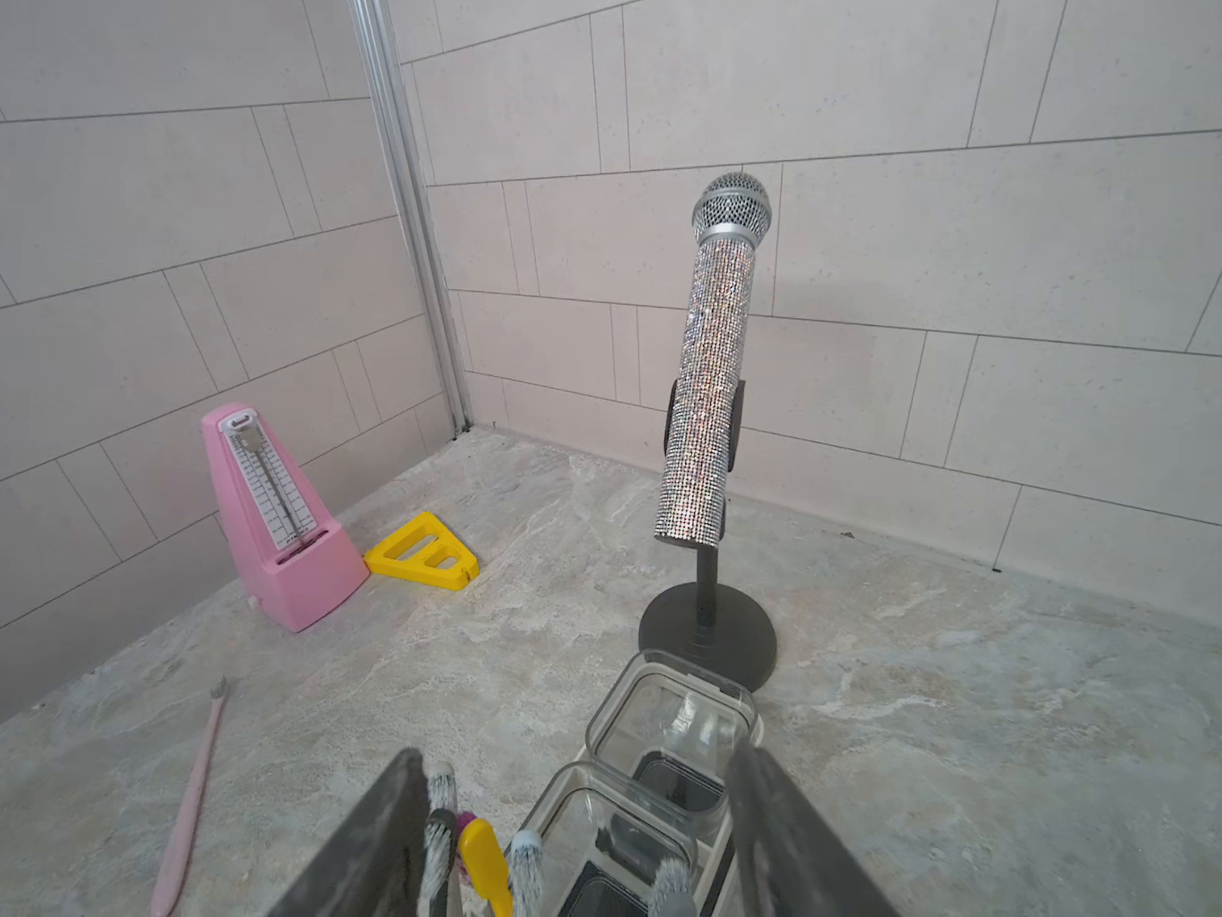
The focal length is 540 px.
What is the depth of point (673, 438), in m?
0.334
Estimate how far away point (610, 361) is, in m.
0.656
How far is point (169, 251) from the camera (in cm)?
57.2
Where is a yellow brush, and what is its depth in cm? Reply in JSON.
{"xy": [476, 844], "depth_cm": 18.0}
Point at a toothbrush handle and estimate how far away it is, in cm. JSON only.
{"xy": [176, 858], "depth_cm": 37.8}
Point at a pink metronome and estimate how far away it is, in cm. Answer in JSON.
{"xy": [293, 552], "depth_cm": 53.2}
